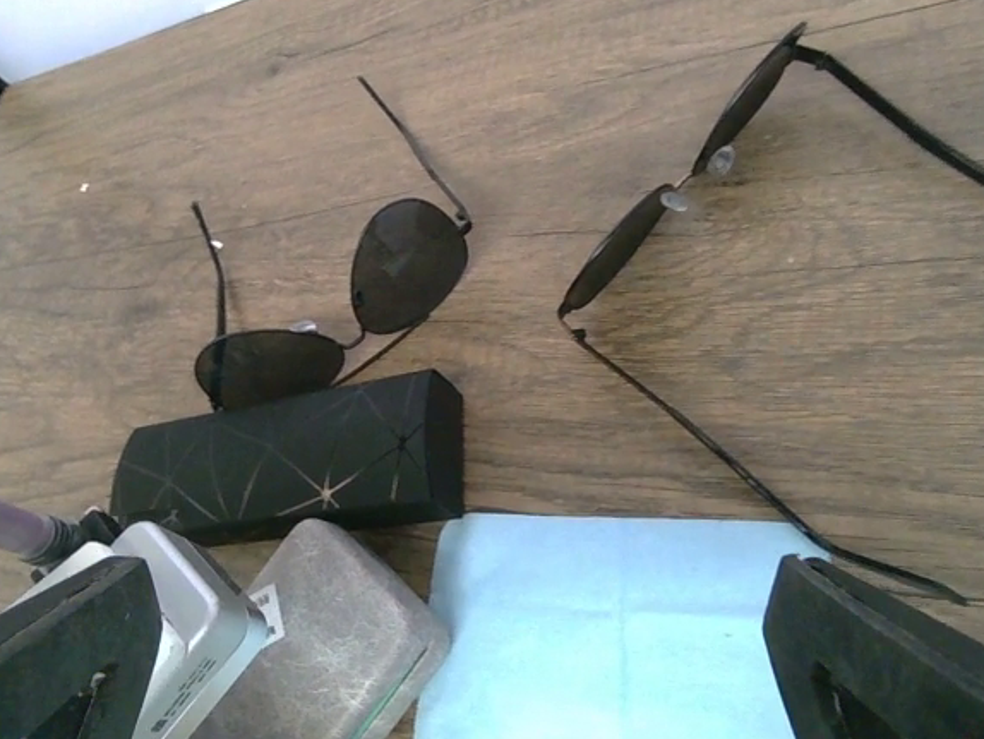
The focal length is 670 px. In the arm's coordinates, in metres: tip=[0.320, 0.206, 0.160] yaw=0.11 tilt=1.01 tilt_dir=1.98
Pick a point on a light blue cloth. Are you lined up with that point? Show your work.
Light blue cloth: pixel (609, 650)
Where the gripper would land, going straight down: (659, 672)
Offset right in the picture ≈ -0.015 m
Offset up in the picture ≈ 0.007 m
Picture right, in the arm's axes = (cos(yaw), sin(yaw)) = (cos(0.11), sin(0.11)) = (0.994, 0.110)
Picture up, in the arm's axes = (-sin(yaw), cos(yaw)) = (-0.110, 0.994)
Move = offset right * picture right + offset up * picture up = -0.015 * (0.994, 0.110) + 0.007 * (-0.110, 0.994) = (-0.016, 0.005) m
Target = tip + move = (0.320, 0.206) + (-0.016, 0.005) = (0.304, 0.211) m
Length of the move = sqrt((-0.016)^2 + 0.005^2) = 0.017 m
Lined up (within 0.02 m)? 0.017 < 0.02, so yes
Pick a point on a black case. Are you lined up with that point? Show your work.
Black case: pixel (364, 453)
Where the gripper would land, going straight down: (659, 672)
Offset right in the picture ≈ -0.092 m
Offset up in the picture ≈ 0.075 m
Picture right, in the arm's axes = (cos(yaw), sin(yaw)) = (cos(0.11), sin(0.11)) = (0.994, 0.110)
Picture up, in the arm's axes = (-sin(yaw), cos(yaw)) = (-0.110, 0.994)
Move = offset right * picture right + offset up * picture up = -0.092 * (0.994, 0.110) + 0.075 * (-0.110, 0.994) = (-0.100, 0.064) m
Target = tip + move = (0.320, 0.206) + (-0.100, 0.064) = (0.220, 0.270) m
Length of the move = sqrt((-0.100)^2 + 0.064^2) = 0.119 m
Lined up (within 0.02 m)? 0.119 >= 0.02, so no
